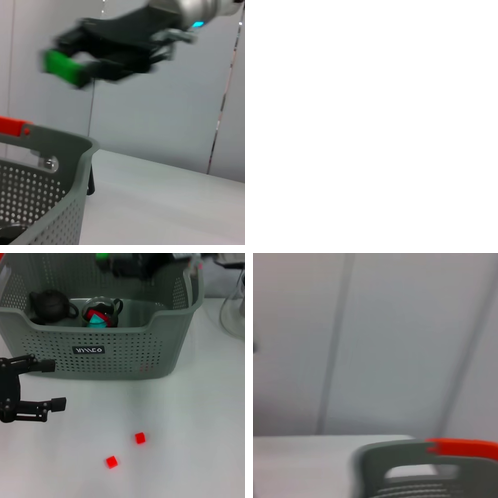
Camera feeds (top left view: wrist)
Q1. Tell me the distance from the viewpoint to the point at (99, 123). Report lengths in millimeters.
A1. 986

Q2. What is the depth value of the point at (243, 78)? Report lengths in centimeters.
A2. 86.5

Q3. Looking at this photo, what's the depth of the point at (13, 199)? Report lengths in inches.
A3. 18.0

